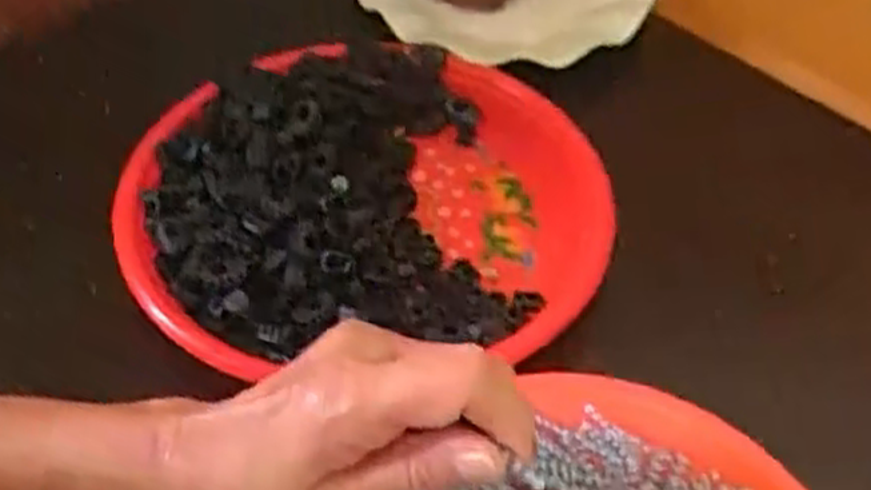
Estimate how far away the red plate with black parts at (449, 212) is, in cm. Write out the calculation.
Edges: (112, 238), (614, 200)
Physical size ≈ 25.9 cm
Size in the image = sqrt((614 - 112)^2 + (238 - 200)^2) = 503 px
Focal length ≈ 1030 px
Distance from the camera = focal length * physical size / size in the image = 1030 * 25.9 / 503 = 53.0 cm
